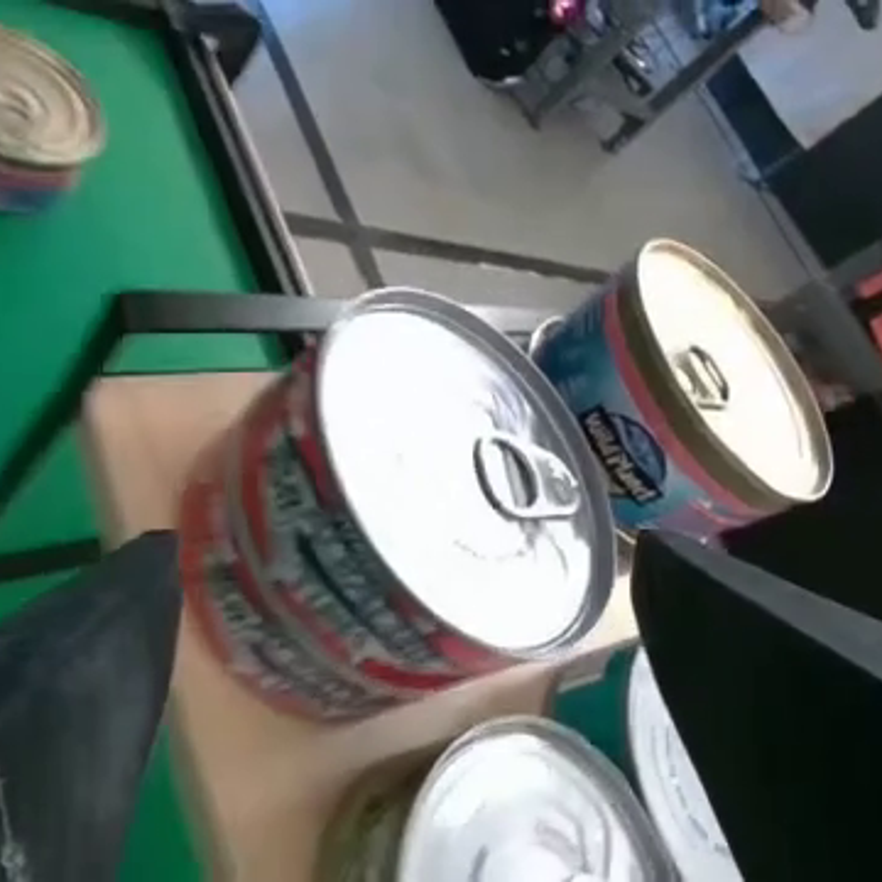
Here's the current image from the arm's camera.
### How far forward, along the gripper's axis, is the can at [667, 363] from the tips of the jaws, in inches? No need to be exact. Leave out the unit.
4

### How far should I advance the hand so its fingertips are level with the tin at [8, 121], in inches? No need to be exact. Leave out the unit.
12

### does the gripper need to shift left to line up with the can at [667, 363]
no

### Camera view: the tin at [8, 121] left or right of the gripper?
left

